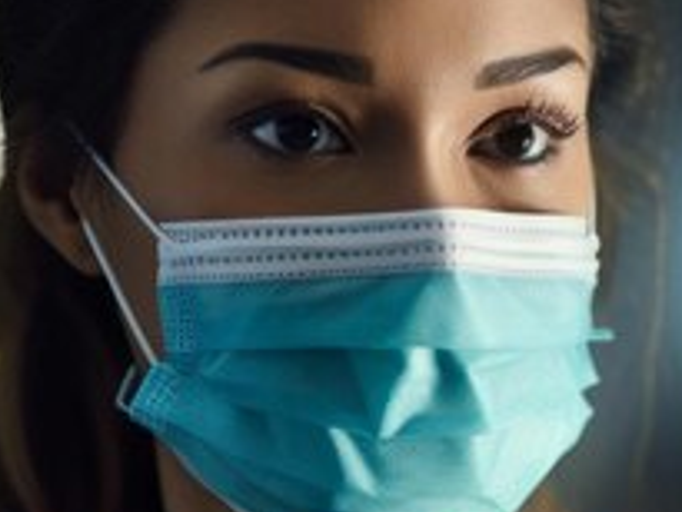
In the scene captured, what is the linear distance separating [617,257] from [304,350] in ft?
1.48

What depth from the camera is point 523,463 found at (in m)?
1.26

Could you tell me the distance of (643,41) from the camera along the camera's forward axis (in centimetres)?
148

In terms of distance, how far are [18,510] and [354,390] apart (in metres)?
0.42

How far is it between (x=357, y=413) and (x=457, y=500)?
0.07 meters

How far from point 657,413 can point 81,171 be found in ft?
5.63

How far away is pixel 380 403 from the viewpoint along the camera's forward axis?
4.03 ft

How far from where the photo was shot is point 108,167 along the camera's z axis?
1364 millimetres

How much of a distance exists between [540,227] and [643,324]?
1311mm

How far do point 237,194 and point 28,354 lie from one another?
340 millimetres

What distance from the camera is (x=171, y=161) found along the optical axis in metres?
1.30

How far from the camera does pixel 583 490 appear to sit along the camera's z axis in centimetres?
296

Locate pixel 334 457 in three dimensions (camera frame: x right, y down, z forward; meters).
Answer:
(0.00, 0.11, 1.24)

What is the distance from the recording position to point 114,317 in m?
1.53

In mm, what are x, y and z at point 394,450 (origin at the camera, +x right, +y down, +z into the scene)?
(28, 105, 1240)

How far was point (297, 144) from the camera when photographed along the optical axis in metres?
1.25

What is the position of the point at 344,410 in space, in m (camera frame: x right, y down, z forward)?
(0.00, 0.08, 1.25)

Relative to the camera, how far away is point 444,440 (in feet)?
4.06
